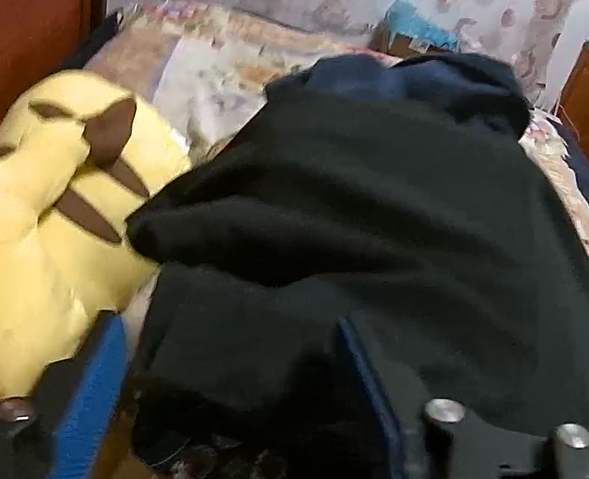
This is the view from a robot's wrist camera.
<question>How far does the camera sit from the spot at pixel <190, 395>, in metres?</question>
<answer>0.110 metres</answer>
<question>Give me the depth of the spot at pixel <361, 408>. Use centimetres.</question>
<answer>8.8 centimetres</answer>
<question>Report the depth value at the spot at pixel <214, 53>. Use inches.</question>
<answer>37.4 inches</answer>
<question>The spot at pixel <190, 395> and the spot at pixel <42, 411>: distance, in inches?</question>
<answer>1.8 inches</answer>
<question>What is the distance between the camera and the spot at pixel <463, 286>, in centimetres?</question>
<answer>14.1 centimetres</answer>
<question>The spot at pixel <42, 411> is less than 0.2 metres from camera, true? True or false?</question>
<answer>true</answer>
